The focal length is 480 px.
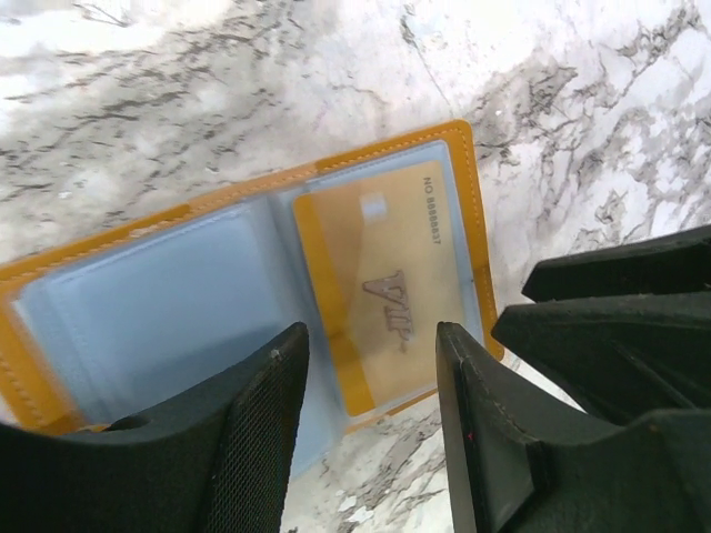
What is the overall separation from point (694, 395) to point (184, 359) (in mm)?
138

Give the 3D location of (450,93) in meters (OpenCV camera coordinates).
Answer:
(0.039, -0.070, 0.194)

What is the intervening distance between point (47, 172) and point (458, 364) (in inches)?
4.43

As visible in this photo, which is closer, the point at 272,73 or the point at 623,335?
the point at 623,335

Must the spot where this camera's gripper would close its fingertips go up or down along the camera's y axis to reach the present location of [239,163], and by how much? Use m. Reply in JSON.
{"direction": "up", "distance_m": 0.052}

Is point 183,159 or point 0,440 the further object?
point 183,159

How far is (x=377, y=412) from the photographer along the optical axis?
190 mm

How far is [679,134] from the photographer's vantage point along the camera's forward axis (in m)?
0.308

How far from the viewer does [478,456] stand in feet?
0.261

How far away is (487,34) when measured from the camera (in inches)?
7.86

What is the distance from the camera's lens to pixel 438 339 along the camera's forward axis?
14.6 centimetres

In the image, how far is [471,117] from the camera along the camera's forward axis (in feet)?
0.665

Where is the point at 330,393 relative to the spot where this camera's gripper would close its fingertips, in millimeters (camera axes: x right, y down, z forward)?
(-14, 25, 23)

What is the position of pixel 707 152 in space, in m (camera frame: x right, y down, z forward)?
(0.263, -0.085, 0.337)

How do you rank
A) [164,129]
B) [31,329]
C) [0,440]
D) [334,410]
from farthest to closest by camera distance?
[334,410] → [164,129] → [31,329] → [0,440]

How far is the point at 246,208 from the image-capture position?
14.3cm

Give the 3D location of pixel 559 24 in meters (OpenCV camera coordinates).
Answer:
(0.098, -0.116, 0.224)

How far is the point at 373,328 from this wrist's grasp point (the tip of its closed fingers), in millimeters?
24

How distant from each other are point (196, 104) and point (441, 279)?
0.099 meters

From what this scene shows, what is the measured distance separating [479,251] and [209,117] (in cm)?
10.6

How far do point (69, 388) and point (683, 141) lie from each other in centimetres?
37.1

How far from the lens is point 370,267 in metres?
0.166

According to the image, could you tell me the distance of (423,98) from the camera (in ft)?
0.615

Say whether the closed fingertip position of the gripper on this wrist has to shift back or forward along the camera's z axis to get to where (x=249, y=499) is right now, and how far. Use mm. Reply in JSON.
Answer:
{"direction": "back", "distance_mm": 62}

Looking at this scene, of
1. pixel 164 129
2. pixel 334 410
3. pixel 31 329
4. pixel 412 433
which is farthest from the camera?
pixel 412 433

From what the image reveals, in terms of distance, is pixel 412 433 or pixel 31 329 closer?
pixel 31 329

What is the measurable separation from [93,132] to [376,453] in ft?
0.513
